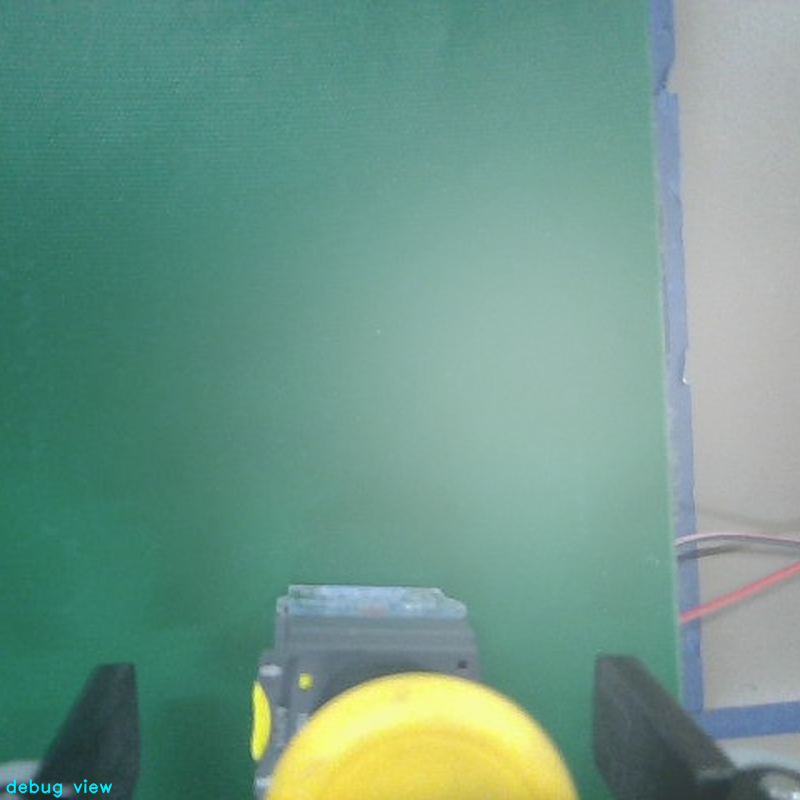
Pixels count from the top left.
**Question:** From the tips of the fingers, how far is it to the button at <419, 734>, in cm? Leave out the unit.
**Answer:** 3.8

